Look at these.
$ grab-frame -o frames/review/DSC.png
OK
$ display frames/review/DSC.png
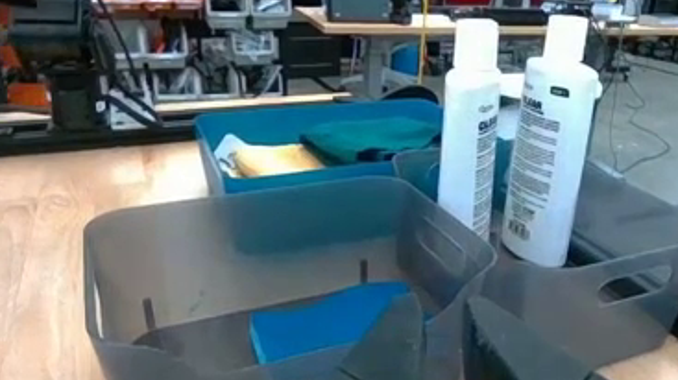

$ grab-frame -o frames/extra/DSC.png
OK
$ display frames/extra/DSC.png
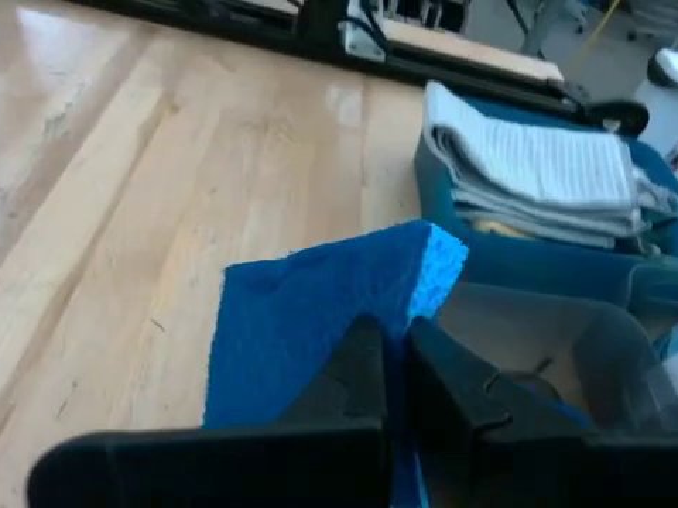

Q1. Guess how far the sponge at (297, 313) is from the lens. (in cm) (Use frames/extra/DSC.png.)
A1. About 12.9 cm.

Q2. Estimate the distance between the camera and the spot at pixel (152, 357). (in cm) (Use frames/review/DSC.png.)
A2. Depth: 24.1 cm.

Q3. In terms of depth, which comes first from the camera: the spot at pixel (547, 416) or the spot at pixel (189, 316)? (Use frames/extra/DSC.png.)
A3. The spot at pixel (547, 416), I think.

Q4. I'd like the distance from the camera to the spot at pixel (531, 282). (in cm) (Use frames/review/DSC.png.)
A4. Around 30.4 cm.

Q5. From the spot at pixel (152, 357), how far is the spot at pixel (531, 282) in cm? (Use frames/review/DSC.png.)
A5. About 18.6 cm.

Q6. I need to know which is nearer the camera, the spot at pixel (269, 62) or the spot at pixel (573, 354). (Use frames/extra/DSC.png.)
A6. Looks like the spot at pixel (573, 354).

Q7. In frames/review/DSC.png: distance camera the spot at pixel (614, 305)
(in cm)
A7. Maybe 32.1 cm.

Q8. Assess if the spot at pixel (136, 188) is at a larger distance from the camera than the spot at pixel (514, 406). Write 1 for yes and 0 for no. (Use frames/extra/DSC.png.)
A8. 1

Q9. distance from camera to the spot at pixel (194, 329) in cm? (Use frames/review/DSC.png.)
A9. Depth: 38.3 cm.

